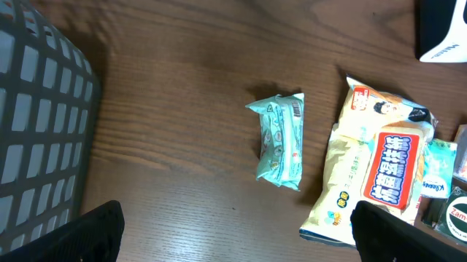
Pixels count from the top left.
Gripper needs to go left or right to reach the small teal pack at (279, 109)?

right

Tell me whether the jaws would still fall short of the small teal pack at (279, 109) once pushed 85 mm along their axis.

yep

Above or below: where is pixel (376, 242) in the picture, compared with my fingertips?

below

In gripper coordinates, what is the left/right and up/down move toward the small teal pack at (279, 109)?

53 mm right, 28 mm down

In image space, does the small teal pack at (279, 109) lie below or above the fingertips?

above

